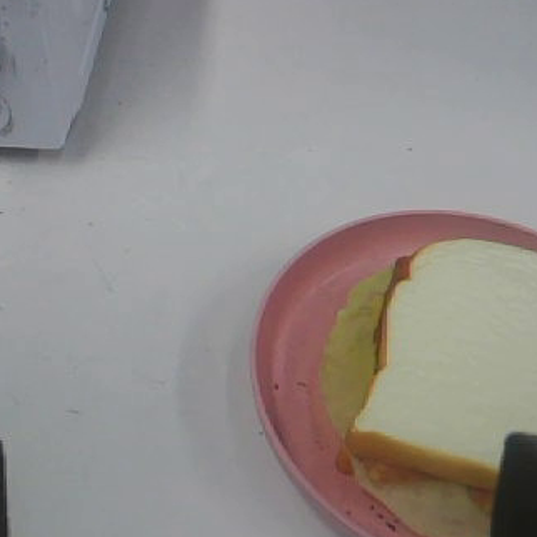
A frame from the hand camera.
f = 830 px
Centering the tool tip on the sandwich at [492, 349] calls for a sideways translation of 11.5 centimetres right.
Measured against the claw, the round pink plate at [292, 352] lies right.
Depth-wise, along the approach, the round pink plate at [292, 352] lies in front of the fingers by 28.8 centimetres.
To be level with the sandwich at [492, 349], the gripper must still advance 24.0 centimetres.
